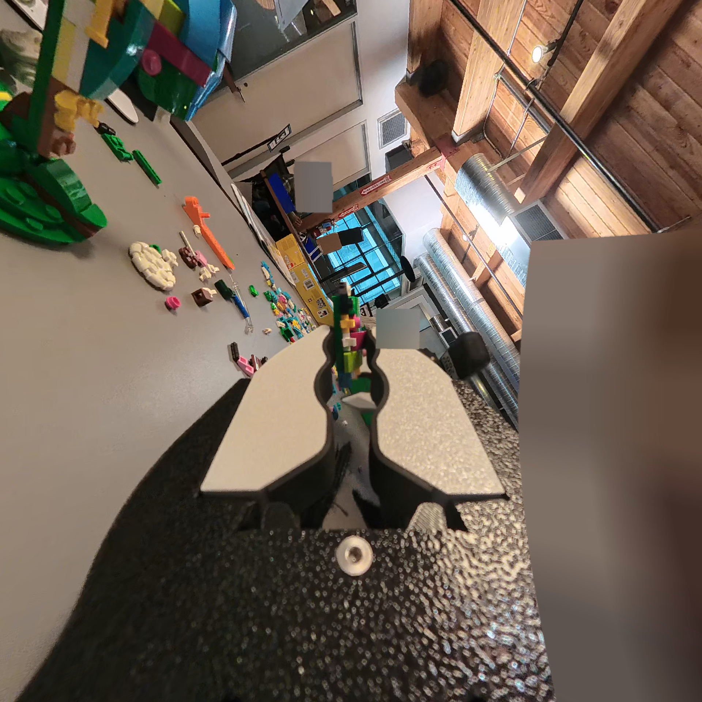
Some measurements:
### What distance separates the surface at (100,467) from the grey table @ (76,380)?
29 mm

### What's the range from the camera to the orange brick separator @ (207,231)?
284 mm

### Tell me if the grey table @ (76,380) is nearer to the camera than 200 mm. Reply YES or NO.
YES

### Estimate how far from the lens the surface at (194,104) is.
135 mm

### How far into the scene is the yellow box @ (300,273), counting from the camera?
805 mm

